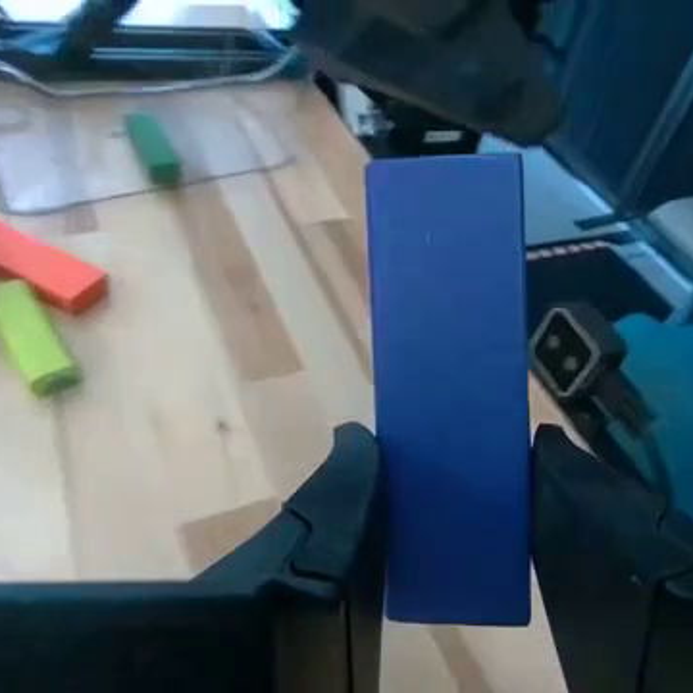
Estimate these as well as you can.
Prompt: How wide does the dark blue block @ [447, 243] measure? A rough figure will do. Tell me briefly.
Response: I'd say 23 millimeters.

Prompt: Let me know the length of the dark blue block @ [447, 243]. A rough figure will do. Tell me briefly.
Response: I make the dark blue block @ [447, 243] about 72 millimeters.

